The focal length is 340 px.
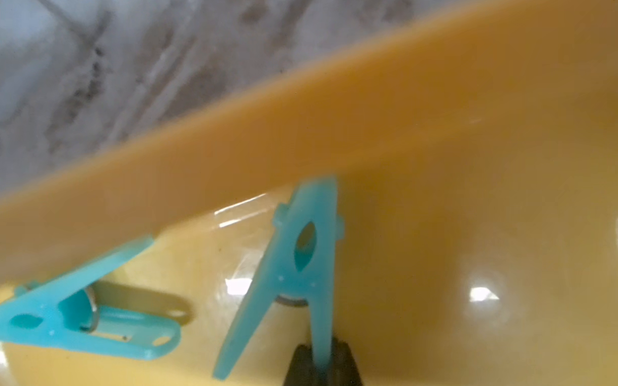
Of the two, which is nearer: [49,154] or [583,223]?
[583,223]

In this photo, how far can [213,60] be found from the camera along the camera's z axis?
86mm

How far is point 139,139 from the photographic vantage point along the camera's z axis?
9.5 centimetres

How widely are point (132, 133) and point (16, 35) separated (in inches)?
1.54

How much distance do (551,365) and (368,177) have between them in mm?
68

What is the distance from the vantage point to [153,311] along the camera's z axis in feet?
0.352

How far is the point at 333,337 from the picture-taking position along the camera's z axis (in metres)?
0.100

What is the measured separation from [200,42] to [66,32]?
0.122 ft

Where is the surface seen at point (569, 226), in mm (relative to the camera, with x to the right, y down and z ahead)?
(63, 7, 81)

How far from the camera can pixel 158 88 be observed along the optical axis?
0.296 feet

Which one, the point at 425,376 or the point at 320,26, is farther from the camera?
the point at 425,376

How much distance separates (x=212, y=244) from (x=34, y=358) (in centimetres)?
7.8

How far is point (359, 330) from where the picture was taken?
0.099 metres

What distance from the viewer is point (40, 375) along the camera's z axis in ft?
0.406

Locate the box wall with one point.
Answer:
[370,128]

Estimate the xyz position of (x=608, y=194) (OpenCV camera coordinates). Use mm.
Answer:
(70, 0, 77)

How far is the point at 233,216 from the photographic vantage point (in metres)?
0.095

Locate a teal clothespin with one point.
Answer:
(296, 265)
